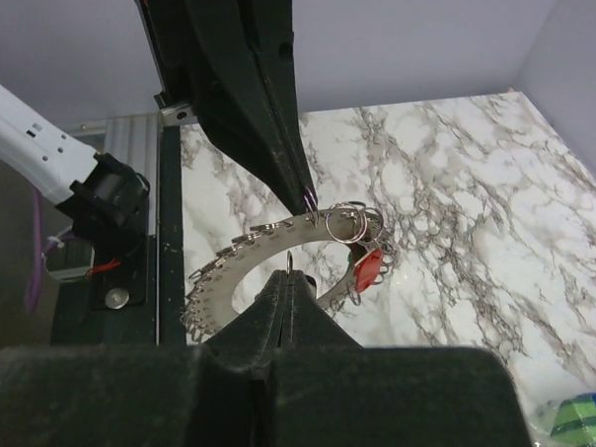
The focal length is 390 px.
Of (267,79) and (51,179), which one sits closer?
(267,79)

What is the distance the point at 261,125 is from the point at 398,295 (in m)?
0.401

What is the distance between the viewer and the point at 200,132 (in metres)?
0.710

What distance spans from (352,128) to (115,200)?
442mm

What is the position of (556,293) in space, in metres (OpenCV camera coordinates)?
(0.363, 0.099, 0.533)

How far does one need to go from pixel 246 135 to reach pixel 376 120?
588 millimetres

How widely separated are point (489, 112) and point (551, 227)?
0.921ft

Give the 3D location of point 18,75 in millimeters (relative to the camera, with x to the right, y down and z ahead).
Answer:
(-453, -240, 631)

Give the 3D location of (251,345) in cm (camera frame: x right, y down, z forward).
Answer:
(-1.0, 2.5, 7.9)

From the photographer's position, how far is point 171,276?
0.539m

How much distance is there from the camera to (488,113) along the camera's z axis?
2.503ft

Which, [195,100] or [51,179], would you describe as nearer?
[195,100]

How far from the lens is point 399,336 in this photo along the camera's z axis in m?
0.492

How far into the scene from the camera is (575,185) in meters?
0.657

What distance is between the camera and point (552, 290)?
536mm

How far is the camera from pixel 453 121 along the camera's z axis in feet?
2.445

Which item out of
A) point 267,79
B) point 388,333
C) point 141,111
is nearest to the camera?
point 267,79

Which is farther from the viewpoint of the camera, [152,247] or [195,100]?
[152,247]

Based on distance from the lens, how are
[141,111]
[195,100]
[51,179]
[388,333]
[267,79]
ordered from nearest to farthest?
[267,79], [195,100], [51,179], [388,333], [141,111]

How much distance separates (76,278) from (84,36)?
0.375 metres

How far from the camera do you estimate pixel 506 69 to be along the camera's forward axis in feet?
2.665

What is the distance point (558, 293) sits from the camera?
533mm

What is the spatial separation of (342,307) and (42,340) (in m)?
0.379
